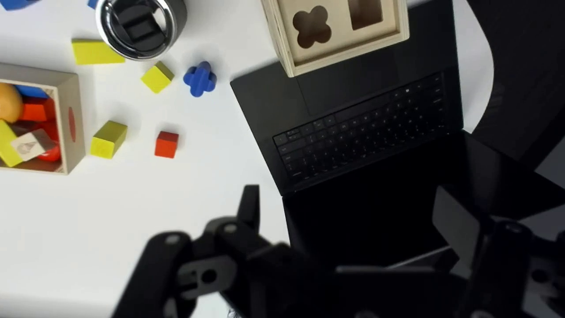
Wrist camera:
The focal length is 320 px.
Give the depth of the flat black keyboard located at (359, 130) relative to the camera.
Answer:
22 inches
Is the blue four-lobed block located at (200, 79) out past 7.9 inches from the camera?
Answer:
Yes
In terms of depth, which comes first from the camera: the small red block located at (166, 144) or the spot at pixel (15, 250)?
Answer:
The small red block located at (166, 144)
